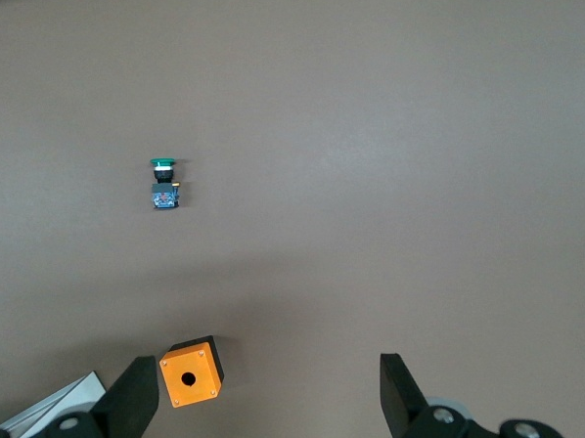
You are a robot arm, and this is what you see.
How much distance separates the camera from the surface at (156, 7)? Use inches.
23.7 in
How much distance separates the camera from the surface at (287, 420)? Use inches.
25.5 in
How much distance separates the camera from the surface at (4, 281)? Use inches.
24.9 in
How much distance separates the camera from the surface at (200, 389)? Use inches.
22.8 in
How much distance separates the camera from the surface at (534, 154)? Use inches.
24.3 in
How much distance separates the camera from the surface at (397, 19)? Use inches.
23.7 in
